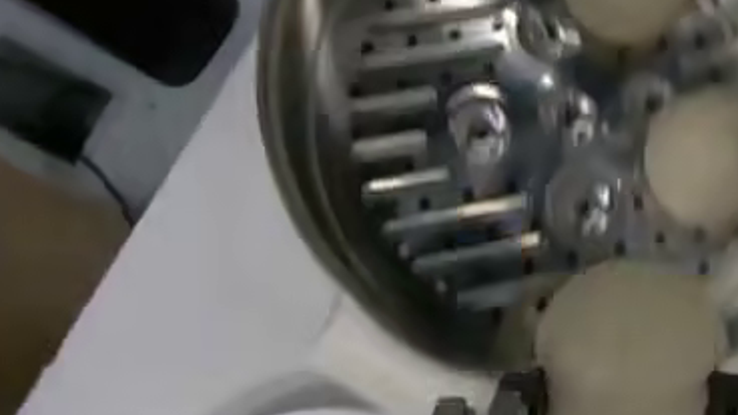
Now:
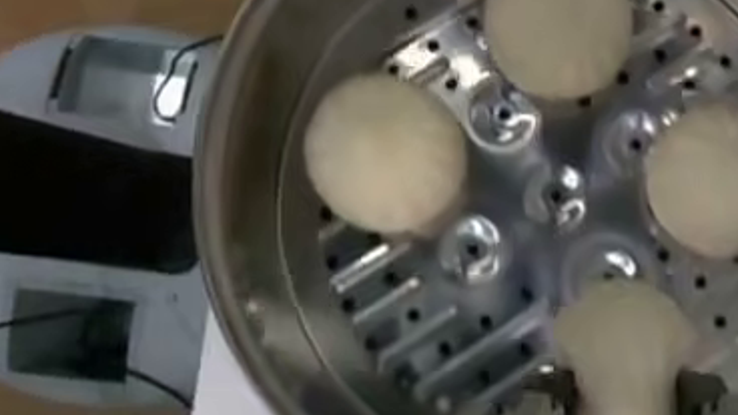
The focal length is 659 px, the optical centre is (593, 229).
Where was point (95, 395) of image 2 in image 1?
[39, 166]
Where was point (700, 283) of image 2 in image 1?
[660, 239]
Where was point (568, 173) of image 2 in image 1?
[586, 101]
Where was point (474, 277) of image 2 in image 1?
[474, 154]
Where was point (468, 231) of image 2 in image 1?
[482, 113]
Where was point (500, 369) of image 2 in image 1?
[465, 240]
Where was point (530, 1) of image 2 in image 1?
out of view
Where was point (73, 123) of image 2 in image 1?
out of view
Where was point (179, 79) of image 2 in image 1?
out of view
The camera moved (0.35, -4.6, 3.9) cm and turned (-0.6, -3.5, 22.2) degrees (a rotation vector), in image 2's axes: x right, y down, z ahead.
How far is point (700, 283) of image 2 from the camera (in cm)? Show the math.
Same point in image 1: (660, 239)
Lens distortion: small
With the camera's turn undone = (660, 239) rotated by (0.6, 3.5, -22.2) degrees = (697, 198)
Parallax in y = 198 − 283 = -85 px
Pixels from centre = 198 − 229 = -31 px
Depth = (focal length × move down − pixels from centre × move ahead) ÷ parallax = (659 × (-4.6) − (-31) × 3.9) ÷ (-85) = (-3031.4 − (-120.9)) ÷ (-85) = -2910.5 ÷ (-85) = 34.2 cm
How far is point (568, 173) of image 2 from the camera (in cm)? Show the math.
Same point in image 1: (586, 101)
Lens distortion: small
With the camera's turn undone = (586, 101) rotated by (0.6, 3.5, -22.2) degrees = (576, 99)
Parallax in y = 99 − 173 = -74 px
Pixels from centre = 99 − 229 = -130 px
Depth = (focal length × move down − pixels from centre × move ahead) ÷ parallax = (659 × (-4.6) − (-130) × 3.9) ÷ (-74) = (-3031.4 − (-507)) ÷ (-74) = -2524.4 ÷ (-74) = 34.1 cm
